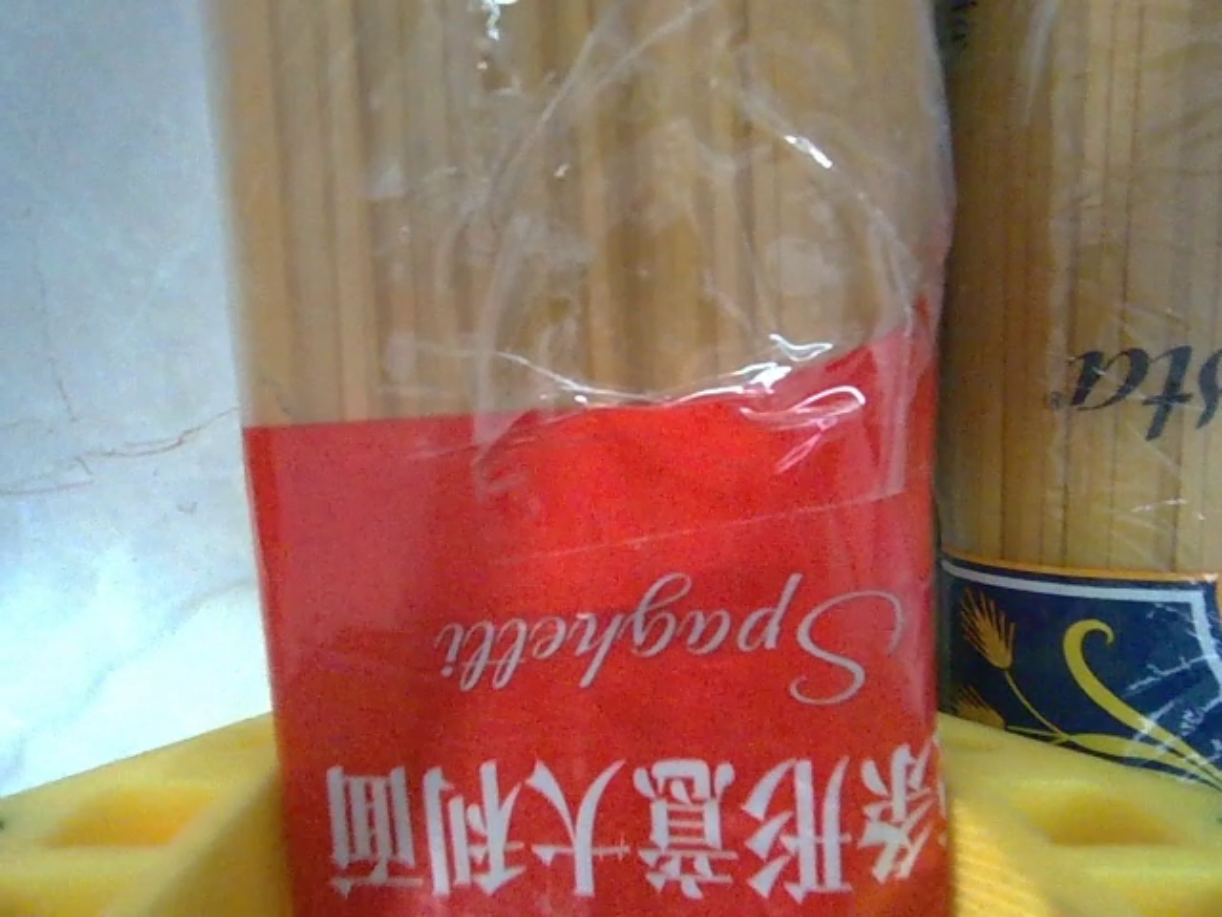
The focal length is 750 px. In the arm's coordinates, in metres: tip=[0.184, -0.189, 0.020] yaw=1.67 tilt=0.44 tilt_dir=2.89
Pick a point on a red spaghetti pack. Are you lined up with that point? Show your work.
Red spaghetti pack: at (592, 631)
Going straight down, the gripper lands at: (606, 745)
Offset right in the image ≈ -0.007 m
Offset up in the image ≈ 0.024 m
Image right, in the arm's axes = (cos(yaw), sin(yaw)) = (cos(1.67), sin(1.67)) = (-0.099, 0.995)
Image up, in the arm's axes = (-sin(yaw), cos(yaw)) = (-0.995, -0.099)
Move = offset right × image right + offset up × image up = -0.007 × (-0.099, 0.995) + 0.024 × (-0.995, -0.099) = (-0.023, -0.009) m
Goal = tip + move = (0.184, -0.189) + (-0.023, -0.009) = (0.161, -0.198) m
Length of the move = √((-0.023)² + (-0.009)²) = 0.025 m
Lined up (within 0.02 m)? 0.025 ≥ 0.02, so no
